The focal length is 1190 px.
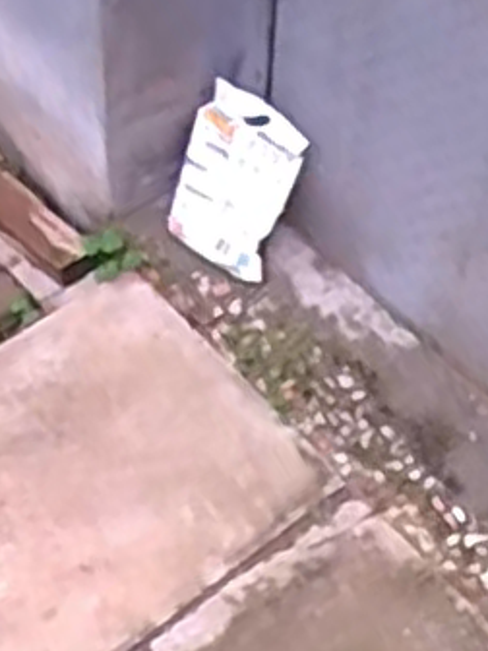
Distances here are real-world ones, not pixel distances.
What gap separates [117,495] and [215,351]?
26.5cm

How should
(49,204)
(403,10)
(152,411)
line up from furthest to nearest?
(49,204), (152,411), (403,10)

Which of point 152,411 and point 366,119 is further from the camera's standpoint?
point 152,411

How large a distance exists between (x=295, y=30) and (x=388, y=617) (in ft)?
2.572

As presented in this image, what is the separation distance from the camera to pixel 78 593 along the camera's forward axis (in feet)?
5.140

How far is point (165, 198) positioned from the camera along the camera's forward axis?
1.913 meters

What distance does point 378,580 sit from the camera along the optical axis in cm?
158.4

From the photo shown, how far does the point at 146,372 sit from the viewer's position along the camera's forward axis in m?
1.766

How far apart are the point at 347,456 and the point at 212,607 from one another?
0.295 m

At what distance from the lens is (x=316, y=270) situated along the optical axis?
1.822 metres

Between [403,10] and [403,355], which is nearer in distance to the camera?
[403,10]

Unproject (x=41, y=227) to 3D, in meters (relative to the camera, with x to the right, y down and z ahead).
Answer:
(-0.333, -0.161, 1.946)

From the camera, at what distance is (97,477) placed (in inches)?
66.67

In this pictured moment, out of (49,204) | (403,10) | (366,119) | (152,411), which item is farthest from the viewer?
(49,204)

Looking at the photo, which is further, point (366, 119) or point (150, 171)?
point (150, 171)

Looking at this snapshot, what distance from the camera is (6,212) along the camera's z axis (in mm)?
1947

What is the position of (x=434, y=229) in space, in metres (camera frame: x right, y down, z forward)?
(0.263, -0.132, 1.628)

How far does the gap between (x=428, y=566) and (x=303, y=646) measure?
0.648 feet

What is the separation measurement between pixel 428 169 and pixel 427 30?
22.4 cm

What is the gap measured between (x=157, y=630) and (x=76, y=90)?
79.6cm

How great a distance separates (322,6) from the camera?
1511mm

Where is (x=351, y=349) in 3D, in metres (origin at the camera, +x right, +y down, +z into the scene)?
(0.160, 0.034, 1.780)

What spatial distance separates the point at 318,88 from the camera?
1624 mm
